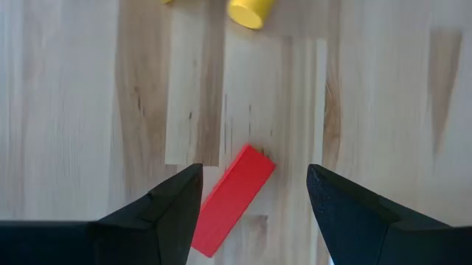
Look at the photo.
Operator question: how far should I jog the arm left/right and up/down to center on the yellow cylinder at pixel (248, 11)?
A. left by 0.00 m, down by 0.08 m B. left by 0.00 m, up by 0.08 m
B
would 0.05 m of forward travel leave the gripper short of the long red block at pixel (248, 173)
A. No B. Yes
B
Along the gripper's pointing direction, would the yellow cylinder at pixel (248, 11) lie beyond a 0.2 m advance?
A. No B. Yes
A
